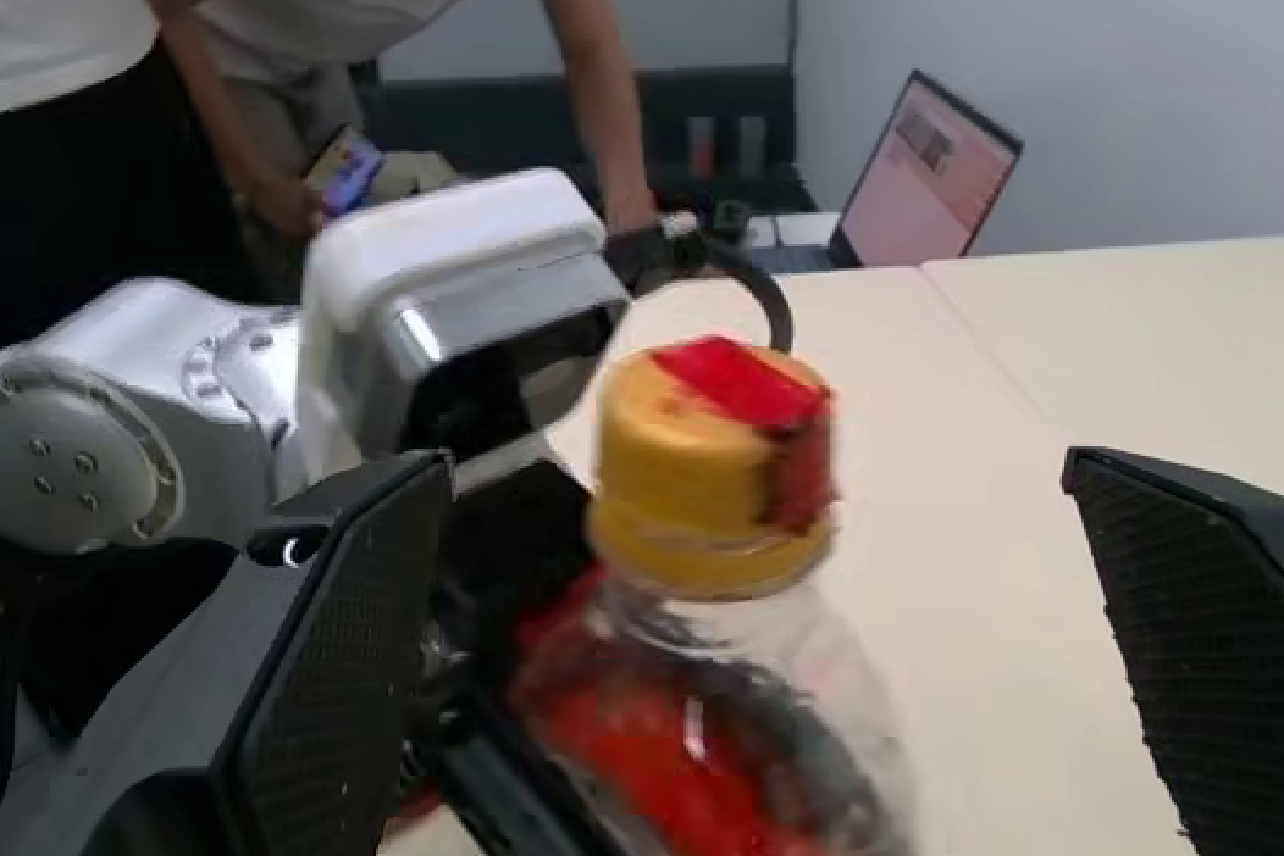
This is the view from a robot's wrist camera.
What's the depth to the yellow cap at (x=709, y=506), in inches? Roughly is fine.
The camera is separated from the yellow cap at (x=709, y=506) by 4 inches.

how wide is the yellow cap at (x=709, y=506), more than 0.5 inches? (Y/N)
Y

